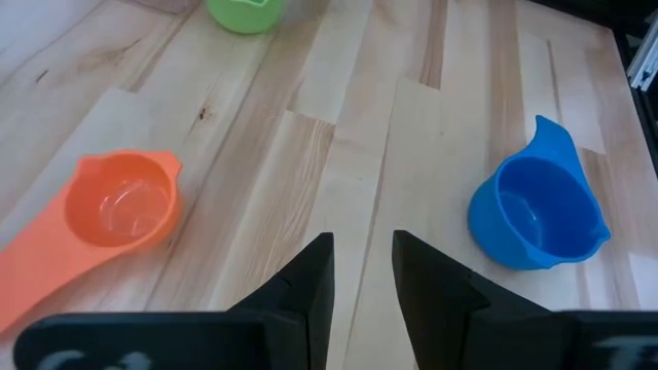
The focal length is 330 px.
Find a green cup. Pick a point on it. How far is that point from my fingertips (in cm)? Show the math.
Where the fingertips would meet: at (363, 247), depth ≈ 11.0 cm
Green cup: at (248, 15), depth ≈ 28.5 cm
Ahead = object depth - fingertip depth = 28.5 - 11.0 = 17.5 cm
Right of the fingertips ≈ -8.2 cm
Down from the fingertips ≈ -16.8 cm
Straight-line distance = sqrt(ahead^2 + right^2 + down^2) = sqrt(17.5^2 + (-8.2)^2 + (-16.8)^2) = 25.6 cm
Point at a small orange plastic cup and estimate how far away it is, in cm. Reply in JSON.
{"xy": [110, 215], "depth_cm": 20.3}
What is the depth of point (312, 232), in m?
0.233
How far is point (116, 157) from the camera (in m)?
0.197
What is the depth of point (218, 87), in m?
0.275
